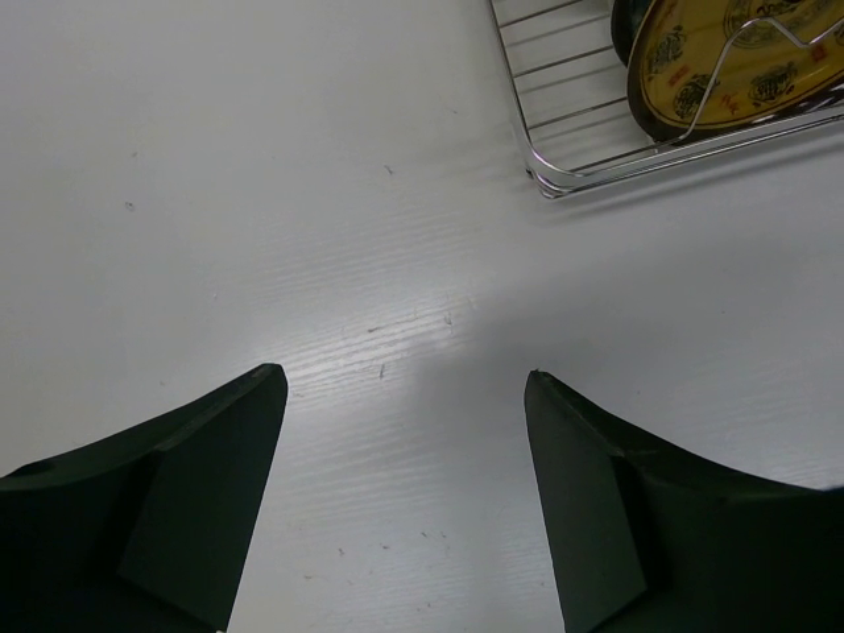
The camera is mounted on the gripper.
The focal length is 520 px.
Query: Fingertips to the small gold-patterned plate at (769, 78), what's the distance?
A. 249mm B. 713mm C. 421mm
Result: A
